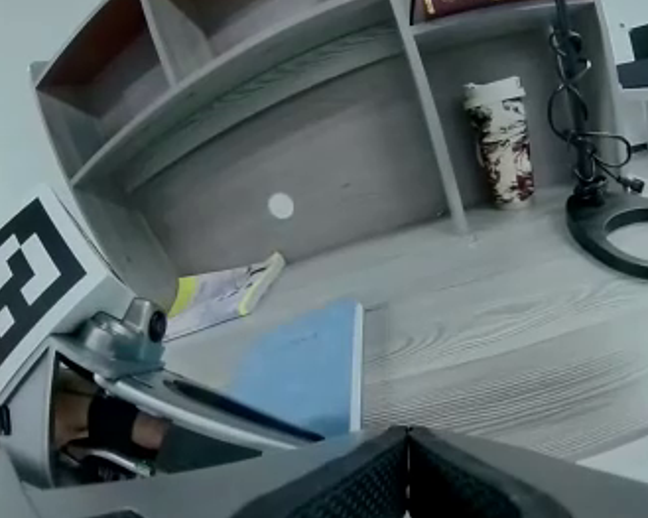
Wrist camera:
The 3D distance between point 452,473 and point 164,178 comes to 68.5 cm.
The 3D distance between point 385,146 and point 300,347 comes to 35.2 cm.
The 3D distance between point 188,316 and point 568,426 comes to 57.8 cm.
Point 164,178 appears at a camera distance of 60.4 cm.
Looking through the camera, point 452,473 is about 6.8 cm away.
Point 568,426 sits 10.7 cm from the camera.
The distance between the camera and point 300,347 comes out to 30.4 cm.
